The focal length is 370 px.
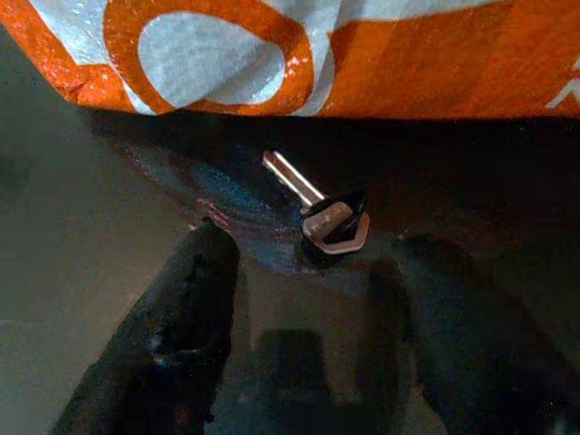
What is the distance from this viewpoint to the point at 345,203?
0.120m

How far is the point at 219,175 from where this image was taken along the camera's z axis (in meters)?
0.135

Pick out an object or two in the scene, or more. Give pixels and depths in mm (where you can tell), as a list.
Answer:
- dark glass table (82, 207)
- orange bag (362, 54): 95 mm
- key (318, 204): 124 mm

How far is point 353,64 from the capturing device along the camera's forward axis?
0.098 metres

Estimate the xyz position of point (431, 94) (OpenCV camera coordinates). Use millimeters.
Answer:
(41, -34, 103)

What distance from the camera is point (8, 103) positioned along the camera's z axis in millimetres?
141

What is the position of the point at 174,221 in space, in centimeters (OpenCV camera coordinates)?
(-4.0, 0.2, 12.7)

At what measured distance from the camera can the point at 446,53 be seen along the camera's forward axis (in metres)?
0.092

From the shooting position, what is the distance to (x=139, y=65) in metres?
0.103

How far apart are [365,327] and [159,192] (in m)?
0.085

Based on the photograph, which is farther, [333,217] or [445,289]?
[333,217]

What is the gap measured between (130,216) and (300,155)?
0.211 feet

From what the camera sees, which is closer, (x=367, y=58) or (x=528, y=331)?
(x=528, y=331)

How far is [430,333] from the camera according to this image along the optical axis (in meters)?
0.074

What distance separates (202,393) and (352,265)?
0.229ft

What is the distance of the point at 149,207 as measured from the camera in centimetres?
12.8

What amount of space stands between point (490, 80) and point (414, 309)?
0.215ft

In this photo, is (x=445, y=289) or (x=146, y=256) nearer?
(x=445, y=289)
